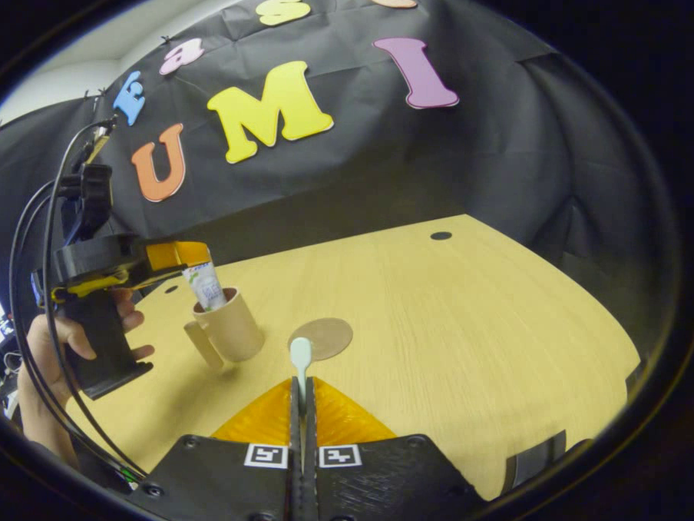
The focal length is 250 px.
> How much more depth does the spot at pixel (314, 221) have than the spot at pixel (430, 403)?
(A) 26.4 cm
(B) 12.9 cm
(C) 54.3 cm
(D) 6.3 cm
(C)
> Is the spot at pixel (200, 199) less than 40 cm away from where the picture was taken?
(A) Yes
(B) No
(B)
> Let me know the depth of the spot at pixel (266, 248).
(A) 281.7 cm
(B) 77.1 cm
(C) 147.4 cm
(B)
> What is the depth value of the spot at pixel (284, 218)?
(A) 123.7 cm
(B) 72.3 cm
(B)
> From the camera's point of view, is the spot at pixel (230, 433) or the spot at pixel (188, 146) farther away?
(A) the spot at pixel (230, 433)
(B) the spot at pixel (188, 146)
(B)
